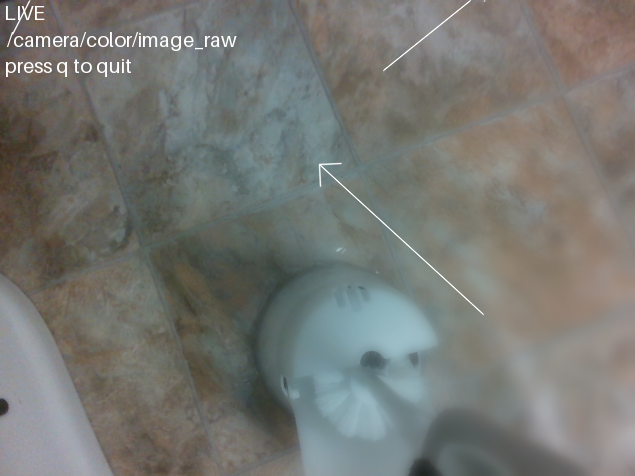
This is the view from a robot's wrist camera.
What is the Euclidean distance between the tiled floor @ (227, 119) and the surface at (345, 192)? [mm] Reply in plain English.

Close to 108 mm.

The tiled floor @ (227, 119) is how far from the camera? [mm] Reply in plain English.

It's roughly 469 mm from the lens.

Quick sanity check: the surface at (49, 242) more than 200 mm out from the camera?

yes

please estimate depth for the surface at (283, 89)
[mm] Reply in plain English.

Roughly 480 mm.

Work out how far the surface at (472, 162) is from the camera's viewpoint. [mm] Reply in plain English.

Depth: 488 mm.

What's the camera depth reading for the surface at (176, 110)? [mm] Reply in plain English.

It's 466 mm away.

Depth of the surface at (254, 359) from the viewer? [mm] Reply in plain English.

444 mm.

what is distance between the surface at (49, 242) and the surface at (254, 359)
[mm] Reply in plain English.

Straight line: 172 mm.

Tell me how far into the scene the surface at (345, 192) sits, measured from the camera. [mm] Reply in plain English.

473 mm from the camera.

